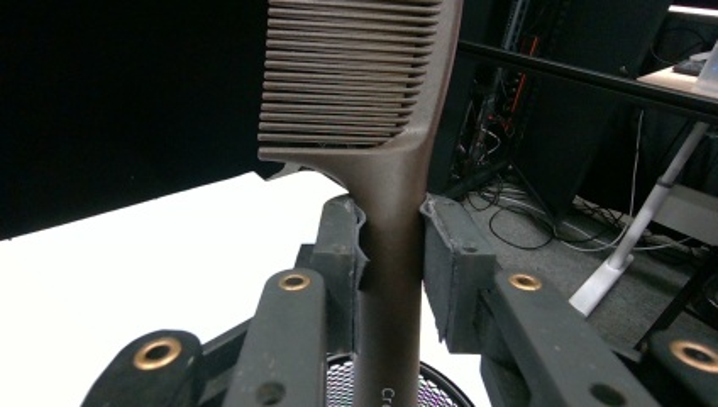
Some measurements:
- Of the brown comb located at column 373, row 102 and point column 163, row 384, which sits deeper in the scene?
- the brown comb located at column 373, row 102
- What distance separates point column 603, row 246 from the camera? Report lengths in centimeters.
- 149.5cm
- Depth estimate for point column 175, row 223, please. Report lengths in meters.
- 0.379m
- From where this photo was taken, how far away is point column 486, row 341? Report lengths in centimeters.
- 7.2cm
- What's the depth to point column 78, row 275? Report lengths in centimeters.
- 30.9cm
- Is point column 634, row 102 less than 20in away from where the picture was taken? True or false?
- false
